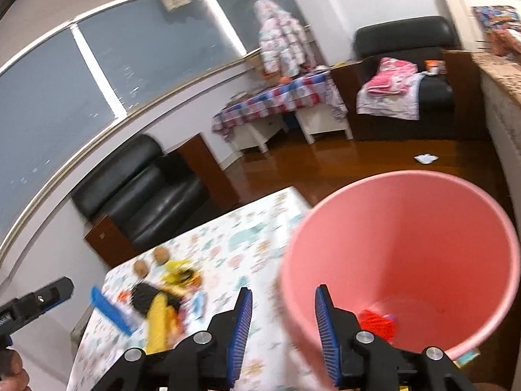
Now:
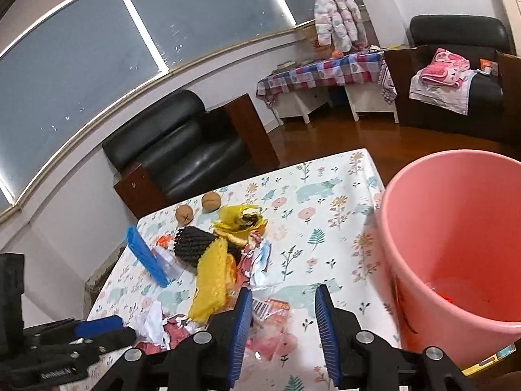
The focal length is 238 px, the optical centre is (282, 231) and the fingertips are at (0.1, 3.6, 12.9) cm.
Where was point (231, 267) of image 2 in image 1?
[172, 318]
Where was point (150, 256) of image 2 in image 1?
[113, 311]
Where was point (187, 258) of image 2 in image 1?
[142, 311]
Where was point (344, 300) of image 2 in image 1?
[263, 339]
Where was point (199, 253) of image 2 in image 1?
[148, 307]
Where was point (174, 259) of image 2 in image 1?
[133, 311]
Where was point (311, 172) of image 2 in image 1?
[243, 218]
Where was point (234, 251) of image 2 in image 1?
[175, 303]
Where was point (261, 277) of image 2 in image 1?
[195, 325]
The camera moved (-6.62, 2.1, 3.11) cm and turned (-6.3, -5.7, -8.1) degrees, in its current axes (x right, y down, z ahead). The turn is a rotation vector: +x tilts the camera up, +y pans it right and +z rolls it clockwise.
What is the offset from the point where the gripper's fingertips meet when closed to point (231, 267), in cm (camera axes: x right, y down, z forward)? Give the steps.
Match in image 1: (172, 318)
Lens distortion: too large to triangulate
Depth ≈ 23.5 cm
Right of the camera ≈ -5.2 cm
Down from the camera ≈ 3.6 cm
From the fingertips = (right, down, depth) − fingertips = (-5.2, 3.6, 23.5) − (0.1, 3.6, 12.9) = (-5.3, 0.0, 10.6) cm
If I closed now, would that point be between the fingertips? no
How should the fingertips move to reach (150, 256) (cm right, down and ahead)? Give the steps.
Match in image 1: (113, 311)
Lens distortion: too large to triangulate
Depth ≈ 28.7 cm
Right of the camera ≈ -18.0 cm
Down from the camera ≈ 3.4 cm
From the fingertips = (right, down, depth) − fingertips = (-18.0, 3.4, 28.7) − (0.1, 3.6, 12.9) = (-18.1, -0.2, 15.8) cm
If I closed now, would that point be between the fingertips? no
